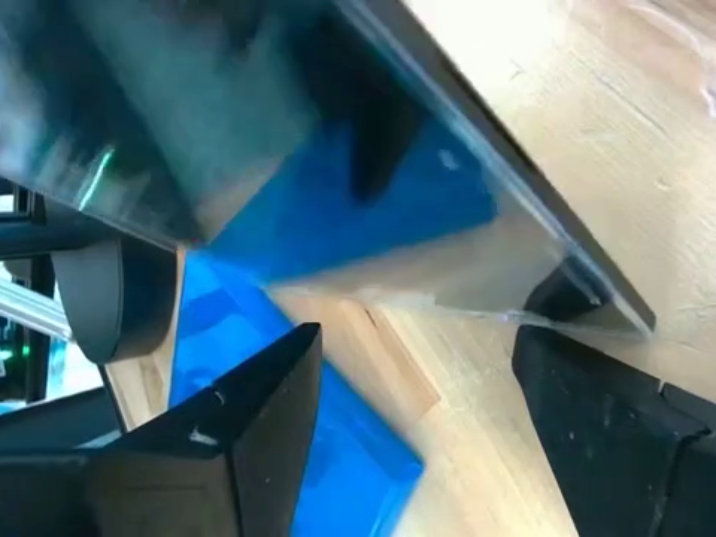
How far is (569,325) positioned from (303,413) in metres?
0.056

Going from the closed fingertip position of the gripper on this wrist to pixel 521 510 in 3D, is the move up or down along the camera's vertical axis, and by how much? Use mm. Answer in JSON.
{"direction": "down", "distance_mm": 38}

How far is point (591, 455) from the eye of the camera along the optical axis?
0.075 metres

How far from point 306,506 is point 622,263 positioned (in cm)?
13.4

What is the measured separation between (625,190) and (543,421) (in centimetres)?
4.6

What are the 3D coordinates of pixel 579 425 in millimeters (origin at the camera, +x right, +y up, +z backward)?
(37, -26, -78)

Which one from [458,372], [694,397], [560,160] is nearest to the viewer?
[694,397]

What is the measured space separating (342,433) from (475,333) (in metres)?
0.060

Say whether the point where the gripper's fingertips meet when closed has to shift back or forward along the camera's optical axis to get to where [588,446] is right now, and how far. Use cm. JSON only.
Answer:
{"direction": "back", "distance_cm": 3.3}

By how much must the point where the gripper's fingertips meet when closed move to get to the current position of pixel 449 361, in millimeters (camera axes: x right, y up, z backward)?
(6, -4, -11)

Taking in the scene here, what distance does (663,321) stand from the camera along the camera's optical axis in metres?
0.083

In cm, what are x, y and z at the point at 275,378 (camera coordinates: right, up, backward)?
(-1.3, -1.8, -7.9)

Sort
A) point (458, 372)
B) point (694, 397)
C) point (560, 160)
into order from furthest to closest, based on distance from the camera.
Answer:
point (458, 372) > point (560, 160) > point (694, 397)

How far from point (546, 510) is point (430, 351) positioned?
0.044 m

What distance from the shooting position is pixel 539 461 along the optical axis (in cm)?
10.5

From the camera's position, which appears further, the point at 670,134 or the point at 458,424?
the point at 458,424

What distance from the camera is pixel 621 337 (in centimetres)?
8.9

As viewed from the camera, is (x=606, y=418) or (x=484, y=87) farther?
(x=484, y=87)

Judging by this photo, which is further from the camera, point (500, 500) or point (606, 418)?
point (500, 500)

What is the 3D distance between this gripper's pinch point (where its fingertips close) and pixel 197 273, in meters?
0.135

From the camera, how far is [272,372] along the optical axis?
3.18 inches

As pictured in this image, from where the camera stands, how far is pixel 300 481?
0.089 m

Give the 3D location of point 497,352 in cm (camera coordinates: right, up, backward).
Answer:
(3.2, -1.9, -10.9)

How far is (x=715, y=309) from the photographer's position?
7.7cm

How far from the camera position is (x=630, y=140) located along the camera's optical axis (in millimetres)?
84

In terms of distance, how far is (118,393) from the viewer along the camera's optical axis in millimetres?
312

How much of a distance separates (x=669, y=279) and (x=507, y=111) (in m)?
0.046
